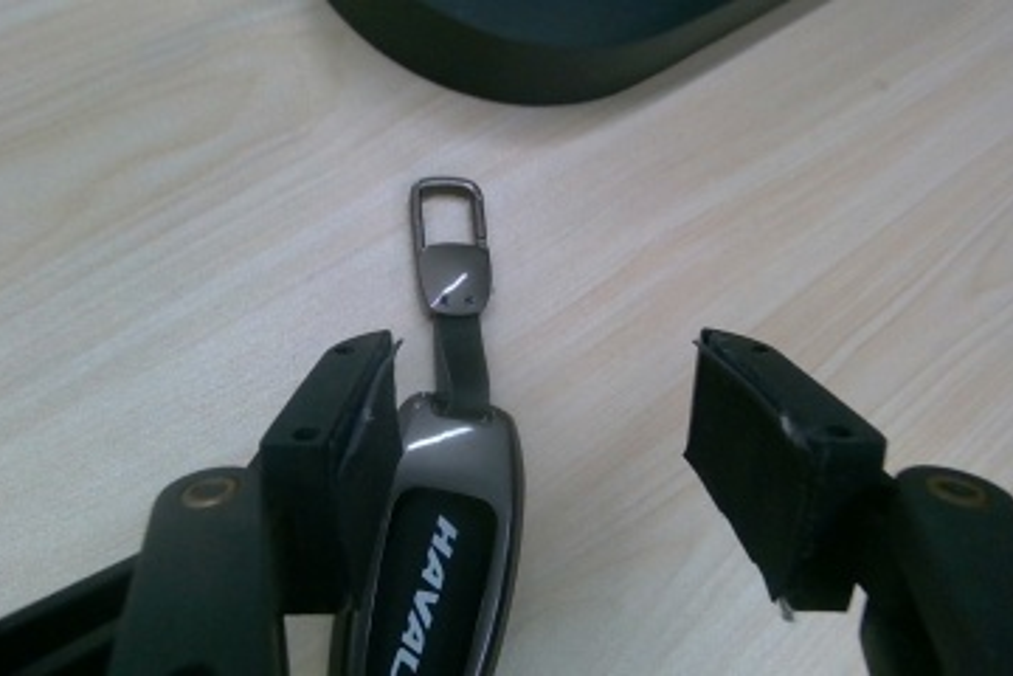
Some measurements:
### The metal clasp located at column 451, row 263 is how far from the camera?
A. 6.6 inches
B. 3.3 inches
A. 6.6 inches

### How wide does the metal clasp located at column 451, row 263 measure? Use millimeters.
21 millimeters

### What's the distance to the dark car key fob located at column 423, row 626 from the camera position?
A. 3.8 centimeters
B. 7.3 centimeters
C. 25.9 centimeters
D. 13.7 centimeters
D. 13.7 centimeters

